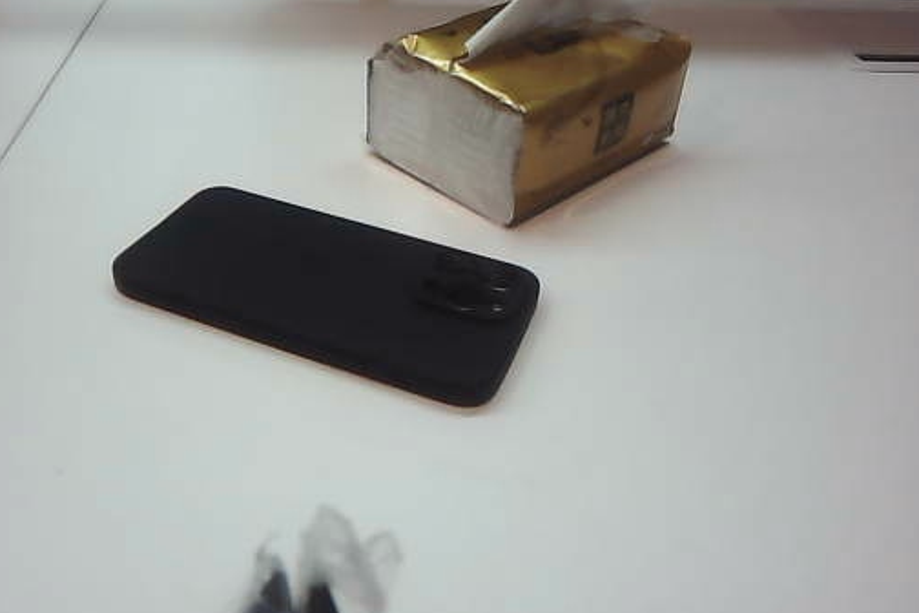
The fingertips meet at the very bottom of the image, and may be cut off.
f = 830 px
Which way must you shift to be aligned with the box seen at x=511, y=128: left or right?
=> right
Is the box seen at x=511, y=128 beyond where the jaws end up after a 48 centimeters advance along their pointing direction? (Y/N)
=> N
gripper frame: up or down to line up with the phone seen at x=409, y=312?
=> down
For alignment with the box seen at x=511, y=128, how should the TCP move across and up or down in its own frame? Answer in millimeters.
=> right: 65; down: 36
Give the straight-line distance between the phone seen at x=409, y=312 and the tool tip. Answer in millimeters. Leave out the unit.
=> 219
